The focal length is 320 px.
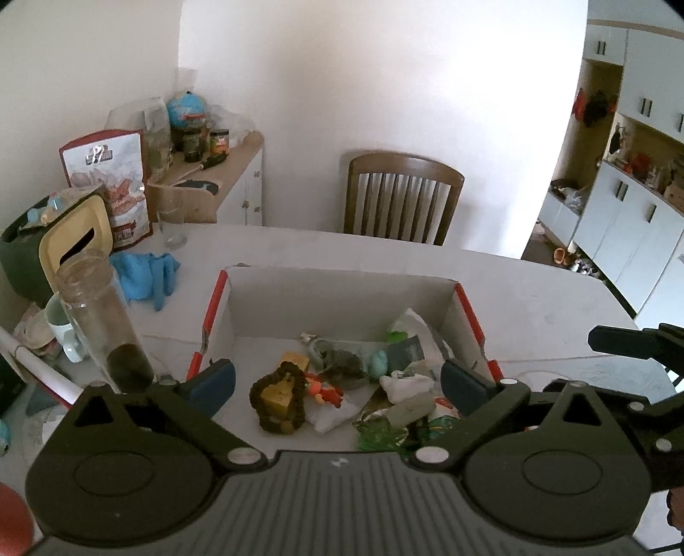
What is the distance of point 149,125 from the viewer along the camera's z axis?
65.9cm

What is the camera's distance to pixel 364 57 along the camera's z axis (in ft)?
3.011

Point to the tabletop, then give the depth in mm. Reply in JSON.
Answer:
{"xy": [534, 291], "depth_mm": 562}

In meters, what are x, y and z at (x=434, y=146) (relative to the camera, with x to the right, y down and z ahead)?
(0.374, -0.542, 1.131)

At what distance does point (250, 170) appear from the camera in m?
0.940

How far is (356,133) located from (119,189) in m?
0.880

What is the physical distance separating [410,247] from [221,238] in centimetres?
36.9

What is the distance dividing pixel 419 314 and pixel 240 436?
0.256 m

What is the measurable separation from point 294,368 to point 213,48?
3.770 ft

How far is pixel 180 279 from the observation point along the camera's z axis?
0.476m

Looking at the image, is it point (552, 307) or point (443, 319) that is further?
point (552, 307)

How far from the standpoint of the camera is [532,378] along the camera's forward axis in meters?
0.391

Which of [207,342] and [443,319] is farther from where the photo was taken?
[443,319]

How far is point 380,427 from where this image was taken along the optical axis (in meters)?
0.273

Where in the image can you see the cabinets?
[632,205]

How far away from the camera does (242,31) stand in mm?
824

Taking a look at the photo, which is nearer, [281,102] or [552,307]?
[552,307]

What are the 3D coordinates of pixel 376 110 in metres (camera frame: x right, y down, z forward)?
(0.138, -0.639, 1.045)

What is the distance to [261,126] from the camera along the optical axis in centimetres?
106.3

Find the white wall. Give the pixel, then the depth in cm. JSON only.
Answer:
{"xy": [384, 86], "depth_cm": 98.6}
